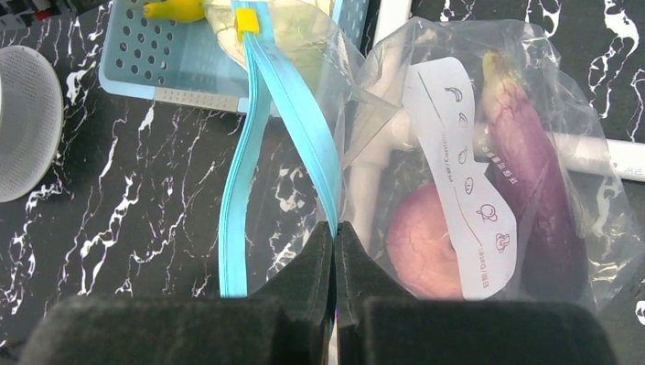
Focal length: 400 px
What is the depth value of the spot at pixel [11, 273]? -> 0.493 metres.
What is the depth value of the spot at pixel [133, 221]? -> 0.430 metres.
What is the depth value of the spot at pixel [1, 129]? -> 0.494 metres.
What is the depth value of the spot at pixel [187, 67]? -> 0.412 metres.
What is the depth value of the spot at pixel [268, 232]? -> 0.370 metres.
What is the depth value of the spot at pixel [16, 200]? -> 0.500 metres.
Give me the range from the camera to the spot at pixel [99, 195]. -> 0.450 metres.
